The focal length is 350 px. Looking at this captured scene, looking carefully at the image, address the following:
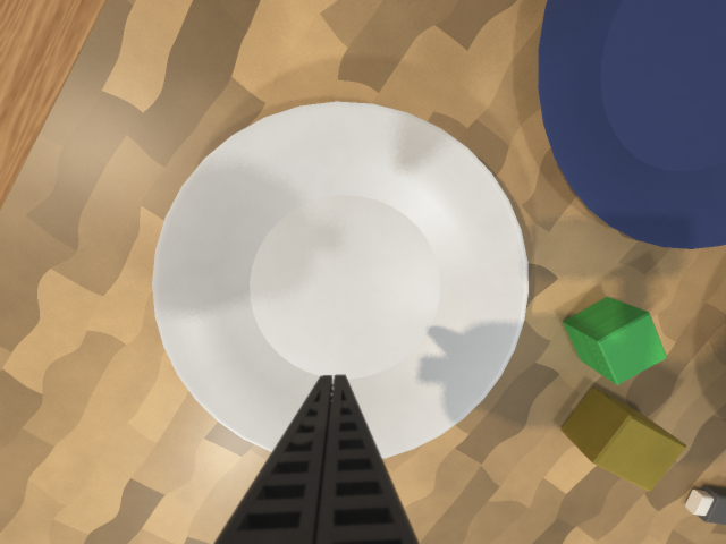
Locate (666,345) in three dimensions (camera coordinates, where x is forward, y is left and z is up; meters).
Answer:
(0.221, -0.194, -0.047)

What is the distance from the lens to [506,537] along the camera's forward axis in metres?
0.245

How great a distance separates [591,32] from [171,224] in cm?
22.3

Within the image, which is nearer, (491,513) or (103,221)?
(103,221)

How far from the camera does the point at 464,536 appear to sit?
0.242m

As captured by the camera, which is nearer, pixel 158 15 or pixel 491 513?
pixel 158 15

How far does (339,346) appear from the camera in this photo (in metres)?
0.201

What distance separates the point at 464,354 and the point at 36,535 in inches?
11.38

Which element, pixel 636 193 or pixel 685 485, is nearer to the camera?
pixel 636 193

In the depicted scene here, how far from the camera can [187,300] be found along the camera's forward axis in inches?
6.86

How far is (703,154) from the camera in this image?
19.2 cm

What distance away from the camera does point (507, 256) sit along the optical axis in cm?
17.8

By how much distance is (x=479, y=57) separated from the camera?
17.7 centimetres

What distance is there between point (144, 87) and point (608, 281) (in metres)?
0.275

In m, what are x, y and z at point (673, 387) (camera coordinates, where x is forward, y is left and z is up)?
(0.229, -0.205, -0.076)

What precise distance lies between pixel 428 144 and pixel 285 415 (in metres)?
0.163

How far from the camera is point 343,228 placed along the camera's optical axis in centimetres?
18.6
